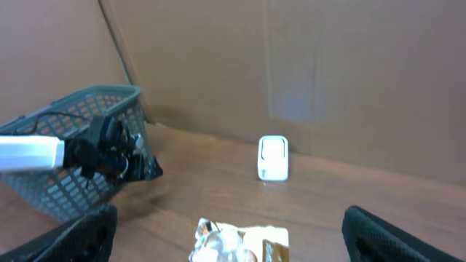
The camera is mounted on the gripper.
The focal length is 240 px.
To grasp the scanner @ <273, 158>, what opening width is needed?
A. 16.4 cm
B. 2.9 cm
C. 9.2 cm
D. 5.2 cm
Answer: C
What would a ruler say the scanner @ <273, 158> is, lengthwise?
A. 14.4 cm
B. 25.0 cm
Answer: A
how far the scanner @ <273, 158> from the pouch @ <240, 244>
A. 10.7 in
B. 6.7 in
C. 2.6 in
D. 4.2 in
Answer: A
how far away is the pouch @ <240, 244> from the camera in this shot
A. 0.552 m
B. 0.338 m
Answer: A
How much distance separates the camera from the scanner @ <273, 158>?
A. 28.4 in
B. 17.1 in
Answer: A
